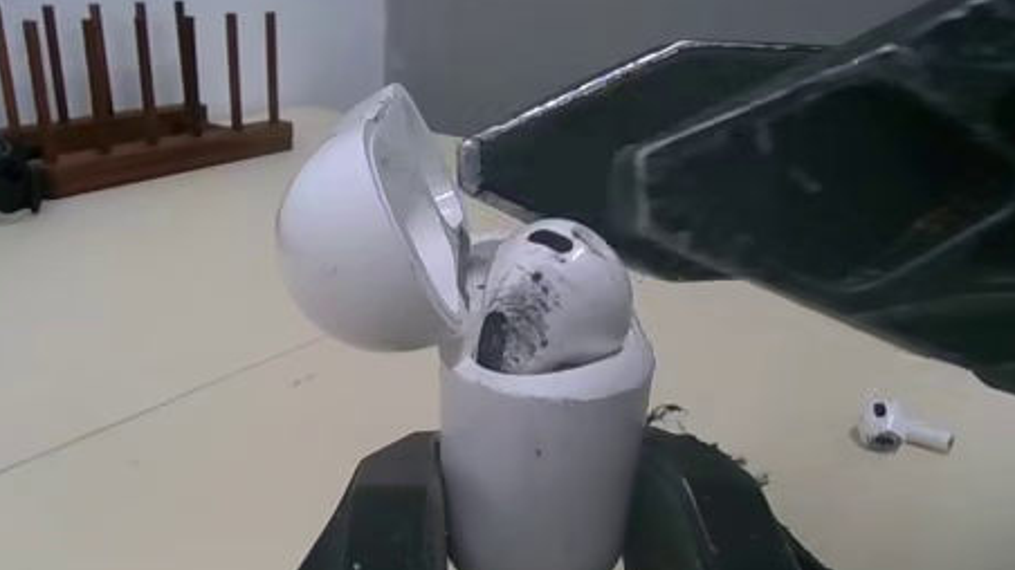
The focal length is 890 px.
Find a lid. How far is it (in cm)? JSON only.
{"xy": [369, 218], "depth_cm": 7.6}
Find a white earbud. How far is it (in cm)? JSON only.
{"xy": [883, 427], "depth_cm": 28.4}
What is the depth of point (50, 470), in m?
0.26
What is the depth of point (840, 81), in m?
0.07
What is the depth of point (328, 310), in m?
0.08
